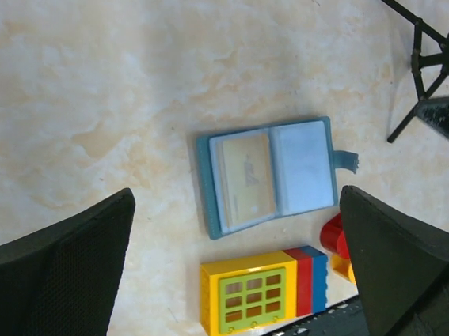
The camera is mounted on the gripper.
(1) What's the depth of the card holder near column 267, row 165 in this frame?
[1] 90.6 cm
[2] 143.6 cm
[3] 57.1 cm
[4] 36.1 cm
Solution: [4] 36.1 cm
(2) Would you mind estimating how wide the card holder near column 267, row 165 is?
[1] 14.1 cm
[2] 10.0 cm
[3] 7.1 cm
[4] 19.9 cm
Solution: [2] 10.0 cm
(3) How long is the card holder near column 267, row 165 please?
[1] 17.1 cm
[2] 10.1 cm
[3] 6.0 cm
[4] 28.7 cm
Solution: [1] 17.1 cm
